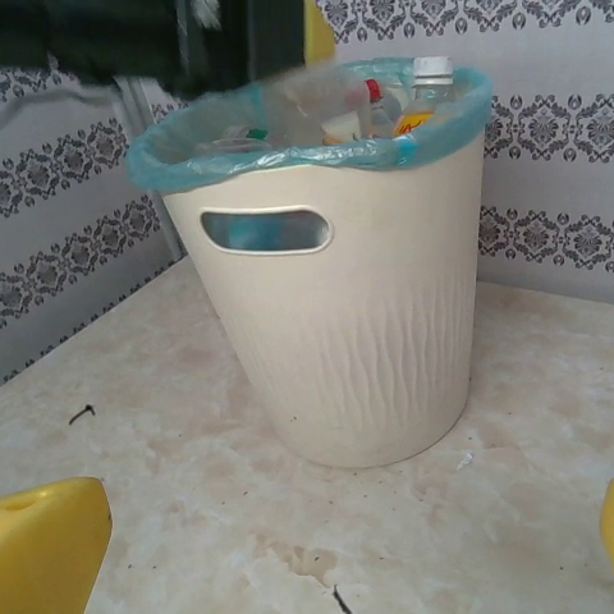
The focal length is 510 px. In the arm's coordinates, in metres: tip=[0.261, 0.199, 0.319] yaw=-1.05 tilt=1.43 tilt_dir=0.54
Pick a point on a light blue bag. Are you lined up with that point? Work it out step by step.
Light blue bag: at (267, 156)
Where the gripper would land, going straight down: below the image
Offset right in the image: about -0.047 m
Offset up in the image: about 0.223 m
Image right, in the arm's axes = (cos(yaw), sin(yaw)) = (cos(-1.05), sin(-1.05)) = (0.498, -0.867)
Image up, in the arm's axes = (-sin(yaw), cos(yaw)) = (0.867, 0.498)
Move = offset right * image right + offset up * image up = -0.047 * (0.498, -0.867) + 0.223 * (0.867, 0.498) = (0.170, 0.152) m
New position = tip + move = (0.261, 0.199) + (0.170, 0.152) = (0.431, 0.351) m
Length of the move = sqrt(0.170^2 + 0.152^2) = 0.228 m
Lined up (within 0.02 m)? 0.228 >= 0.02, so no
